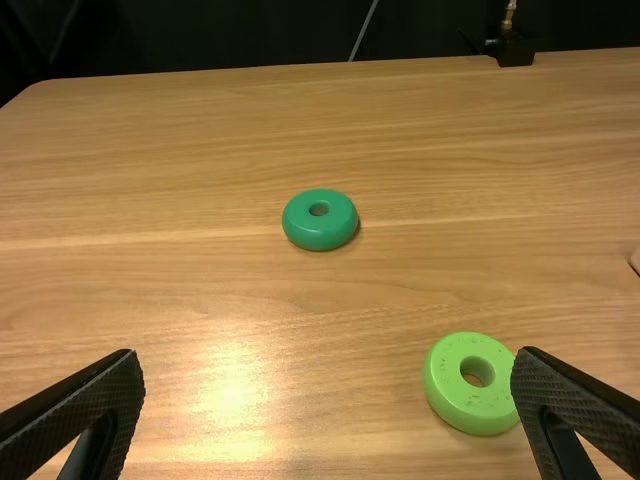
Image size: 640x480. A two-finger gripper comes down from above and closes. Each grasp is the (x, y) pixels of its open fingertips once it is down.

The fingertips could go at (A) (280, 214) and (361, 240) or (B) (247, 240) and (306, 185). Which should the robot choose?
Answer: A

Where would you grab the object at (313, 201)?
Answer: [[269, 227], [370, 221]]

